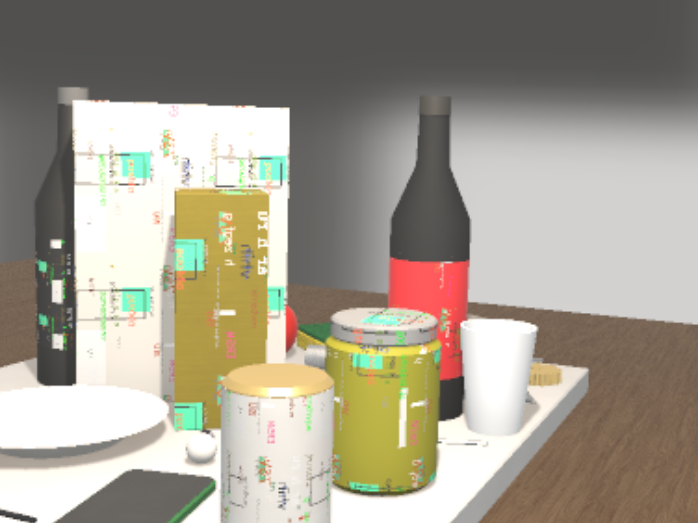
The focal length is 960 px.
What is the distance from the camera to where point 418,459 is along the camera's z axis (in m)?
0.706

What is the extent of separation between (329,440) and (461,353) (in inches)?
14.11

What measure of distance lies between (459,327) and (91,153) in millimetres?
377

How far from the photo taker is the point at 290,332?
1.103 meters

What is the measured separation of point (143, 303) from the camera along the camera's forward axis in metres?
0.927

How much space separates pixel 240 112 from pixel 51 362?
32.1 cm

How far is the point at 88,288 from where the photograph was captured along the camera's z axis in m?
0.916

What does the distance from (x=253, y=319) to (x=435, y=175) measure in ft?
0.694

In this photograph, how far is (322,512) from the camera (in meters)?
0.562

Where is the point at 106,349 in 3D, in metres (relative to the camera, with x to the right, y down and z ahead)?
(-0.230, 0.084, 0.926)

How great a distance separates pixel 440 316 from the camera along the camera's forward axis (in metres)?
0.880

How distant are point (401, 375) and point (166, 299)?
1.063 ft

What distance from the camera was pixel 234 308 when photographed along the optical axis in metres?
0.847

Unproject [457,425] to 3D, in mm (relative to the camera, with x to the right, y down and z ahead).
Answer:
(100, 152, 883)

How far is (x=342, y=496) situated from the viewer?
0.707 meters

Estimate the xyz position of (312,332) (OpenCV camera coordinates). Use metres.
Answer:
(-0.043, 0.085, 1.149)

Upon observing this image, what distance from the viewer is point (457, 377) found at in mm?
900
